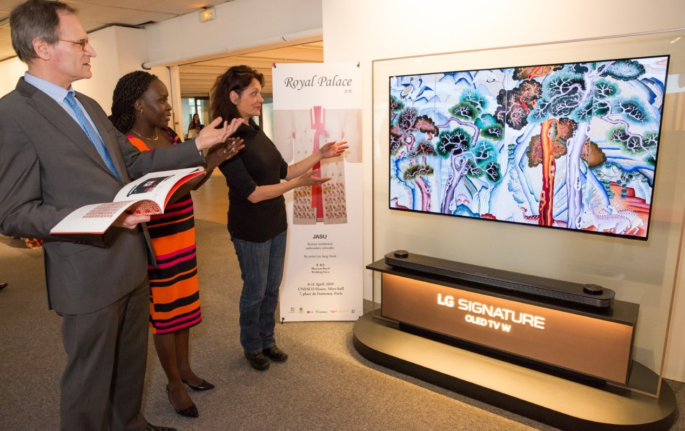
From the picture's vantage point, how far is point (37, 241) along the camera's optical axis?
3.91 metres

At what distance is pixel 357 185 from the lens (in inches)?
133

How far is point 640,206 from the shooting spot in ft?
7.61

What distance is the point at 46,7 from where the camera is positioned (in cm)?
148

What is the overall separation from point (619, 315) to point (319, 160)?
1.87 m

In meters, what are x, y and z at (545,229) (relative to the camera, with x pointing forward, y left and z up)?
(2.78, -1.25, -0.08)

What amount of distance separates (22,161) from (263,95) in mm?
18666

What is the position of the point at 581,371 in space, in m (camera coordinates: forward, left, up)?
(2.37, -1.25, -0.81)

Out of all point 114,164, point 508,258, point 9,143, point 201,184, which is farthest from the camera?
point 508,258

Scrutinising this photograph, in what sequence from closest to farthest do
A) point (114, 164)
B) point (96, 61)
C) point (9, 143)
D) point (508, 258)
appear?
1. point (9, 143)
2. point (114, 164)
3. point (508, 258)
4. point (96, 61)

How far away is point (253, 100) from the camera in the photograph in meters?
2.52

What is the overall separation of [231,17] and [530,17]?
13.5 feet

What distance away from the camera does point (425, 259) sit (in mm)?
3014

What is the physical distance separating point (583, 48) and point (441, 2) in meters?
1.03

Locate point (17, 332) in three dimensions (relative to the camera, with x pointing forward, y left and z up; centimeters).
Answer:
(346, 248, -89)

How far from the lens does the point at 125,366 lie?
189cm

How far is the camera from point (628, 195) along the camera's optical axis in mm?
2344

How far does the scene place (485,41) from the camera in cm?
292

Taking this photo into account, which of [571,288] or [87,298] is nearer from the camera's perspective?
[87,298]

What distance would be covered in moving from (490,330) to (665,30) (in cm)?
175

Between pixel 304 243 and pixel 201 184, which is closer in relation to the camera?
pixel 201 184

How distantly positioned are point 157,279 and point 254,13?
13.8 feet
